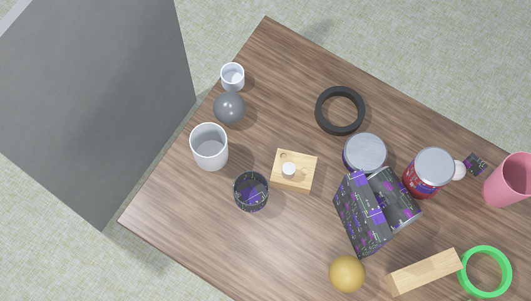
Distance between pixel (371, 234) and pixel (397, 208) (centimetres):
14
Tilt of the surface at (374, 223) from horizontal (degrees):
0
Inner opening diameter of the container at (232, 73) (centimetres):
4
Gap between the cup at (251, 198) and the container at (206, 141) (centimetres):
4
